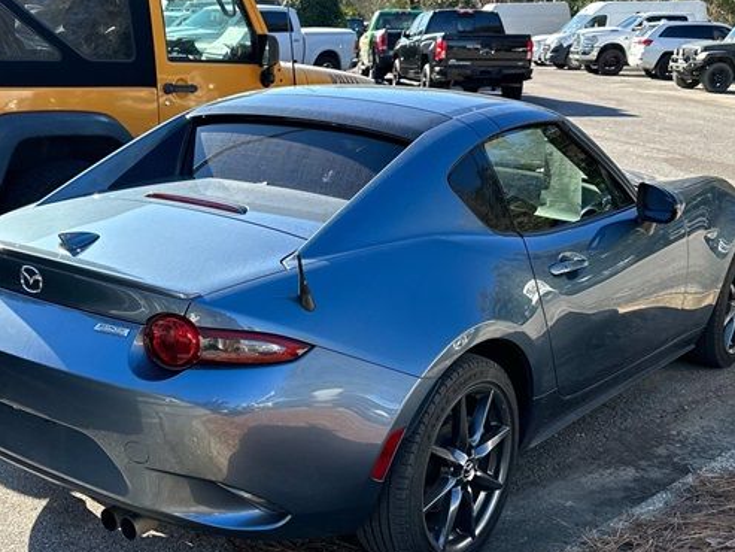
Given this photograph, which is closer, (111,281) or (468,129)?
(111,281)

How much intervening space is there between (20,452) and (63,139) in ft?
11.5

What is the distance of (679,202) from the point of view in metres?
4.15

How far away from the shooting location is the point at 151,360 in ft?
8.35

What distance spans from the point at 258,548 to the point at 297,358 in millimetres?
1016

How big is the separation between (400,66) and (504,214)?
18.4 metres

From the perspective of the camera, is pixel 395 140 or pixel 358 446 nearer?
pixel 358 446

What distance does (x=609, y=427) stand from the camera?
4394 mm

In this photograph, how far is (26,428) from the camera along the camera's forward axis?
2776mm

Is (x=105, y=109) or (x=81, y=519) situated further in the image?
(x=105, y=109)

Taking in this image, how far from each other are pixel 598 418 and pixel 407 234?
77.9 inches

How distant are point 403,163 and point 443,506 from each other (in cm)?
116

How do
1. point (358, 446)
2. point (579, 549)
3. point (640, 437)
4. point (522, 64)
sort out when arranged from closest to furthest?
1. point (358, 446)
2. point (579, 549)
3. point (640, 437)
4. point (522, 64)

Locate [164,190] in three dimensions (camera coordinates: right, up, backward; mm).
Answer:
(-769, 325, -3486)

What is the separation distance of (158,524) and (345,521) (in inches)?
21.5

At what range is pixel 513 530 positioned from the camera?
135 inches

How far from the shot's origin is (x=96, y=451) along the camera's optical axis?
2630 mm

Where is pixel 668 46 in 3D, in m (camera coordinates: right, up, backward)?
(9.14, 6.95, -28.61)

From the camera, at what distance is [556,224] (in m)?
3.67

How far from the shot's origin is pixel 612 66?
1248 inches

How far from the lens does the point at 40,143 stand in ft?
19.0

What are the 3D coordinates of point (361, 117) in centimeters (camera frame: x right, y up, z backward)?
(-2, 60, -349)

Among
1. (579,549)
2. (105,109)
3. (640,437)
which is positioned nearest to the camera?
(579,549)
